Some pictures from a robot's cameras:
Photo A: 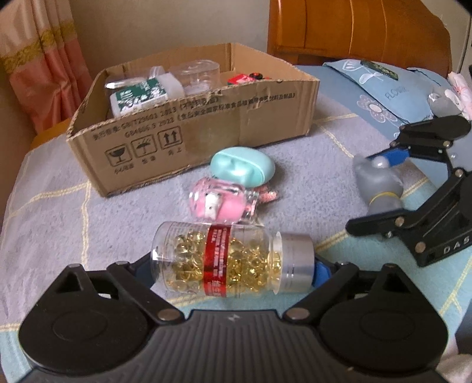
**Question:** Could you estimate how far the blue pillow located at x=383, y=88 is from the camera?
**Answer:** The depth is 19.8 inches.

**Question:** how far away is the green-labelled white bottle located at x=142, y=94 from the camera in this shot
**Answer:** About 7.8 inches.

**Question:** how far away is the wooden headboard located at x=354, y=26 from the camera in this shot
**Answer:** 24.1 inches or so.

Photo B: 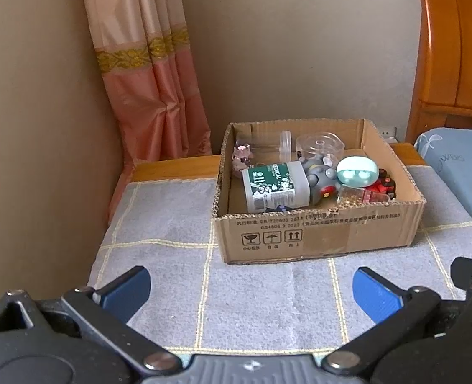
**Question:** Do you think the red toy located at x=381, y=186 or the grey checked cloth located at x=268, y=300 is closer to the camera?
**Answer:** The closer one is the grey checked cloth.

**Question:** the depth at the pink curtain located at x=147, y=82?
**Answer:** I'd estimate 26.5 inches.

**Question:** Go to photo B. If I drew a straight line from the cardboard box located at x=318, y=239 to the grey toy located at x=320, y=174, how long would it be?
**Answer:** It comes to 4.3 inches.

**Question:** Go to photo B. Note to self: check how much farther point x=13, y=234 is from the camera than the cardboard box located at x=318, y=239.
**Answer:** Something like 5.1 inches.

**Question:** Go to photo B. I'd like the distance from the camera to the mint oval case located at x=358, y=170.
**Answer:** Its depth is about 15.1 inches.

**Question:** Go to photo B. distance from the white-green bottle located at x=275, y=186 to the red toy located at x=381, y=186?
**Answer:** They're about 5.8 inches apart.

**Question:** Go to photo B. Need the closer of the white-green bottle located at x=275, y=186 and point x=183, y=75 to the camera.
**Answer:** That would be the white-green bottle located at x=275, y=186.

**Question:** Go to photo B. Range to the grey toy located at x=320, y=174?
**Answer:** Depth: 15.6 inches.

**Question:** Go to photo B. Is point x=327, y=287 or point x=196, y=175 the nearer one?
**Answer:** Point x=327, y=287 is the nearer one.

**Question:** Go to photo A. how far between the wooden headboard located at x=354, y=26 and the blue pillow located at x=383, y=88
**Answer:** About 16.0 inches.

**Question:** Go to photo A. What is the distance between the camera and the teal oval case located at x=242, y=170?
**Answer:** 6.5 inches from the camera.

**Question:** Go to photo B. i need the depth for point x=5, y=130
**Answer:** About 16.8 inches.

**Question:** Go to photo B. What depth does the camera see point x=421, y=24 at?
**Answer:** It's 28.5 inches away.

